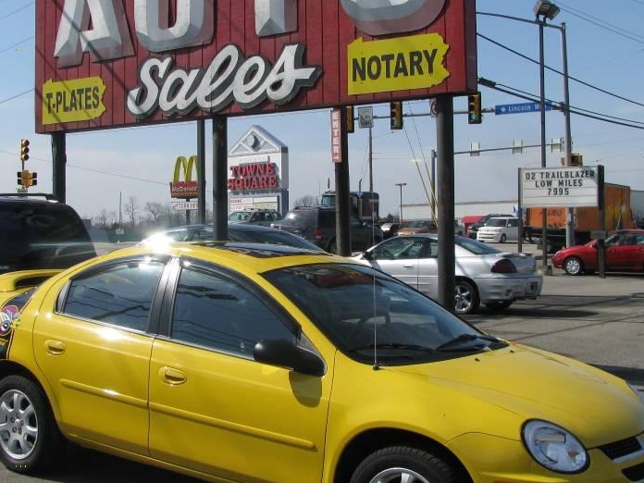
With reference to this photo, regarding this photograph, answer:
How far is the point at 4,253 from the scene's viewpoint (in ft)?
25.8

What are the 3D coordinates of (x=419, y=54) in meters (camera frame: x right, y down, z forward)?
(1.07, -2.06, 9.08)

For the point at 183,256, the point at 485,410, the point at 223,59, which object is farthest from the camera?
the point at 223,59

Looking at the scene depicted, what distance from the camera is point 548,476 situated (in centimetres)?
370

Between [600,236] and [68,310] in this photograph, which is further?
[600,236]

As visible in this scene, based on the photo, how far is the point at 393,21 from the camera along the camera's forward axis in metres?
9.21

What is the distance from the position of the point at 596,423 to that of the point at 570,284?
20.9 metres

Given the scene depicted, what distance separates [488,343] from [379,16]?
17.2ft

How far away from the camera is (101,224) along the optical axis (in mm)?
36170

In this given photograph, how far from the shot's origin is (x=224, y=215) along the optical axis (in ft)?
34.6

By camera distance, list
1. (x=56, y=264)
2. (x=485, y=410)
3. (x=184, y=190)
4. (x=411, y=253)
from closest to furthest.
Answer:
1. (x=485, y=410)
2. (x=56, y=264)
3. (x=411, y=253)
4. (x=184, y=190)

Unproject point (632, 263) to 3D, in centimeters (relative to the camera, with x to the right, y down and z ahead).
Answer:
(1015, 70, 2742)

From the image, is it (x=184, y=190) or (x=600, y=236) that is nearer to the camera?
(x=600, y=236)

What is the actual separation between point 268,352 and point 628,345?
28.7 ft

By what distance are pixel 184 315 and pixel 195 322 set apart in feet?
0.33

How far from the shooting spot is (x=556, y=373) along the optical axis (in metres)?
4.50

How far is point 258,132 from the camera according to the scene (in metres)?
50.1

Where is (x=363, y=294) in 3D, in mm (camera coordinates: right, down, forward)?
(248, 321, 5044)

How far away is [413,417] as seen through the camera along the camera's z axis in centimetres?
393

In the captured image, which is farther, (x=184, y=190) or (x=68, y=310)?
(x=184, y=190)

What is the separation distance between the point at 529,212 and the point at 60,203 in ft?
126

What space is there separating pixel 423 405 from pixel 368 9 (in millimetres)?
6333

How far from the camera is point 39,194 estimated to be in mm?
8903
